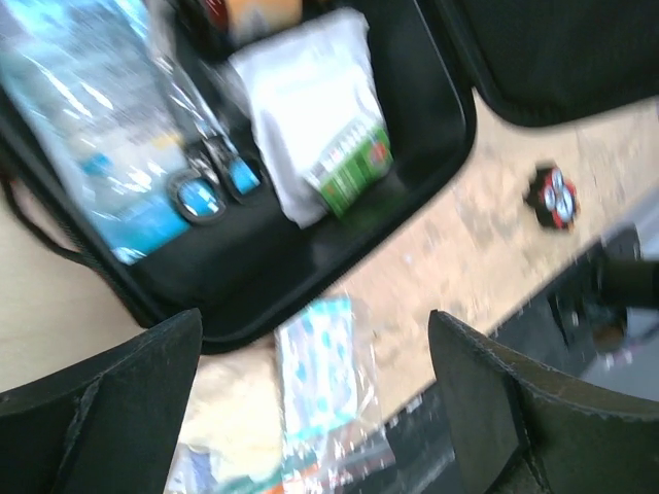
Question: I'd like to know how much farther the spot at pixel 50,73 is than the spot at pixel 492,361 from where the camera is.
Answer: 3.7in

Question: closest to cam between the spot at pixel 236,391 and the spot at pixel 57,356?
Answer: the spot at pixel 57,356

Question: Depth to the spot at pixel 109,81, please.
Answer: 8.0in

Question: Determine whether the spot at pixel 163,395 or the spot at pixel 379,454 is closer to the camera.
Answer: the spot at pixel 163,395

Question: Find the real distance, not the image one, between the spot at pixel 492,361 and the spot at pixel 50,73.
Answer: 8.8in

